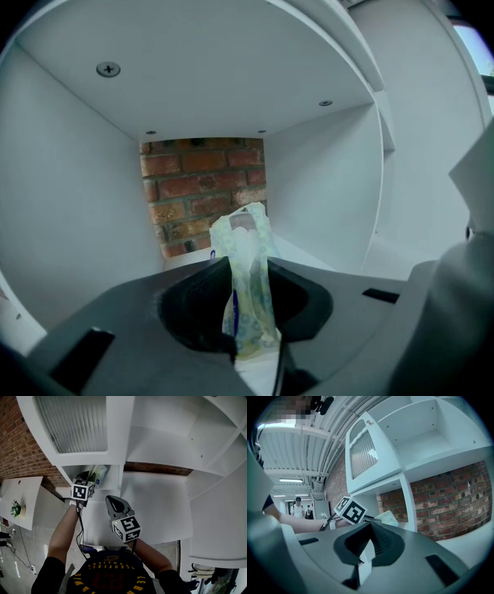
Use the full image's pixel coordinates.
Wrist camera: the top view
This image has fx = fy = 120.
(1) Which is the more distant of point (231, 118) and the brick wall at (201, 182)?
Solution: The brick wall at (201, 182).
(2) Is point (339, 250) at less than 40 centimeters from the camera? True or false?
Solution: True.
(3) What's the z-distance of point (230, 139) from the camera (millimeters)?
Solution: ~331 millimeters.
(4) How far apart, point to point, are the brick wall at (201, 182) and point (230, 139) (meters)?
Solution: ~0.145 meters.
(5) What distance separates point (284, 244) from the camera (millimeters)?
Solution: ~253 millimeters.
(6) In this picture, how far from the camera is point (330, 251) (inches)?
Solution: ~6.6 inches.
